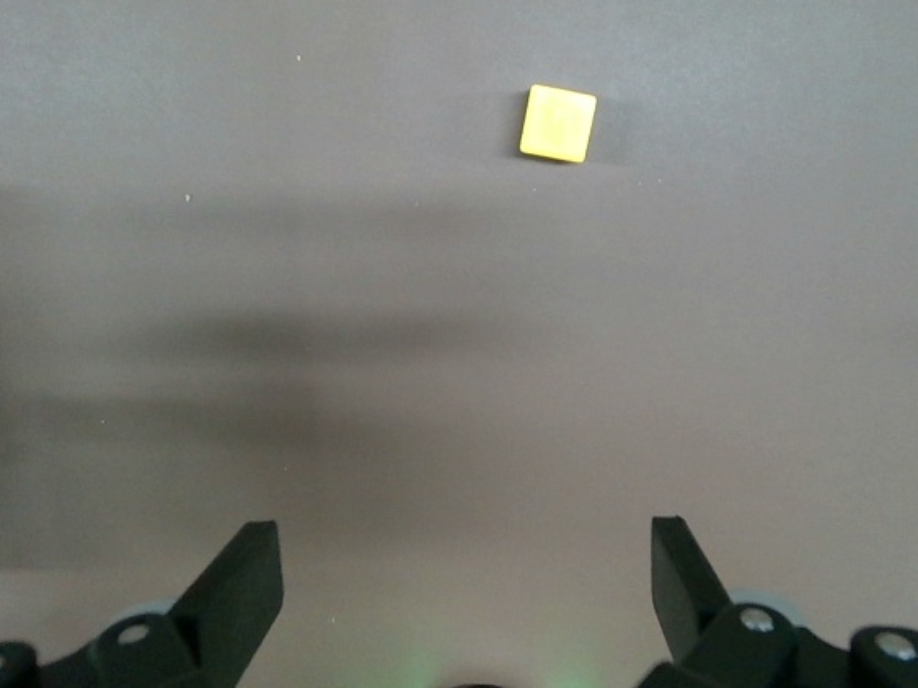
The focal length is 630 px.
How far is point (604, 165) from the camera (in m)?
0.524
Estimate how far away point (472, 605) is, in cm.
64.1
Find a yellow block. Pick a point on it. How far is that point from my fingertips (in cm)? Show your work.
Where the fingertips would meet: pixel (466, 529), depth ≈ 16.4 cm
Yellow block: pixel (560, 116), depth ≈ 47.3 cm
Forward = object depth − fingertip depth = 47.3 − 16.4 = 30.9 cm
Right of the fingertips ≈ 5.0 cm
Down from the fingertips ≈ -19.7 cm
Total distance = √(forward² + right² + down²) = √(30.9² + 5.0² + (-19.7)²) = 37.0 cm
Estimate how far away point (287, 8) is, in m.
0.498
